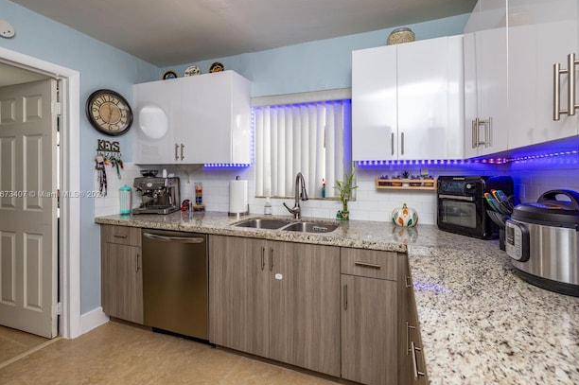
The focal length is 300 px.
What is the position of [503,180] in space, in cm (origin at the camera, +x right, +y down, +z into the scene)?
(129, -7, 183)

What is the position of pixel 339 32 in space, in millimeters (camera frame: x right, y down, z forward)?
(407, -1313, 2499)

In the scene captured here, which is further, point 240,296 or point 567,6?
point 240,296

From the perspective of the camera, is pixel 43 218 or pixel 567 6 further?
pixel 43 218

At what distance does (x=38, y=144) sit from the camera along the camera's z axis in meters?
2.45

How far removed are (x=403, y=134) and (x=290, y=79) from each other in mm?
1183

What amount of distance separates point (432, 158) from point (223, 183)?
190 cm

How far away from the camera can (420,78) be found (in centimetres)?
203

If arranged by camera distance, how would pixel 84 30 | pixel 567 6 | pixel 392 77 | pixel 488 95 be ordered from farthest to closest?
1. pixel 84 30
2. pixel 392 77
3. pixel 488 95
4. pixel 567 6

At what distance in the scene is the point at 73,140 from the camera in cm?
242

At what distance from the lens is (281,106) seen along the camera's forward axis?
279 centimetres

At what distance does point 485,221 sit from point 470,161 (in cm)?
54

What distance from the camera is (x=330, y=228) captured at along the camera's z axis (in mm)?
2368

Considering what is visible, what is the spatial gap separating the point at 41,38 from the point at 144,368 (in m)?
2.51

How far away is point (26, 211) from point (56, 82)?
43.1 inches

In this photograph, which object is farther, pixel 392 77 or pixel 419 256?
pixel 392 77

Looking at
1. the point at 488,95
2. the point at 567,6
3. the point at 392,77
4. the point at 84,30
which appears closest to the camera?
the point at 567,6

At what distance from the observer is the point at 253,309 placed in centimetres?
208

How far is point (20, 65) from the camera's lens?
2123 mm

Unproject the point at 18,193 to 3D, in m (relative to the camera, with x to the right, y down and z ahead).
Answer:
(-2.32, 0.01, 2.56)

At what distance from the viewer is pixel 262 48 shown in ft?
9.15

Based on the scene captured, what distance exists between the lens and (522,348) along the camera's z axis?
68 cm

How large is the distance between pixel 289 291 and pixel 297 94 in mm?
1677
